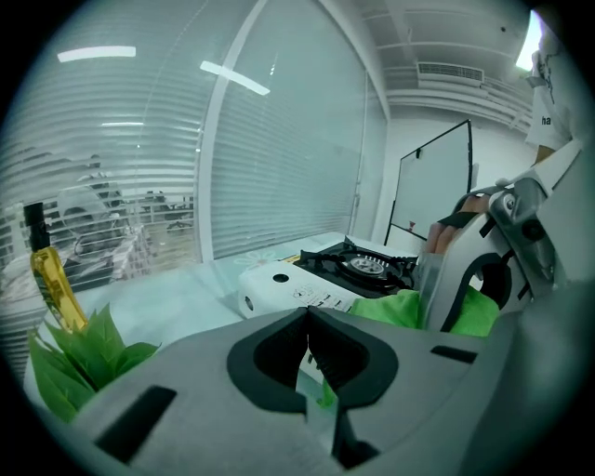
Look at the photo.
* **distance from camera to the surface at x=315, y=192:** 715 millimetres.
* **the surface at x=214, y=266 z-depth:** 341 millimetres.
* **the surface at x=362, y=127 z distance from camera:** 938 millimetres.
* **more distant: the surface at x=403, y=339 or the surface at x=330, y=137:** The surface at x=330, y=137.
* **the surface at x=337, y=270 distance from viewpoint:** 237 millimetres.
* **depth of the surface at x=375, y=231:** 2066 millimetres.
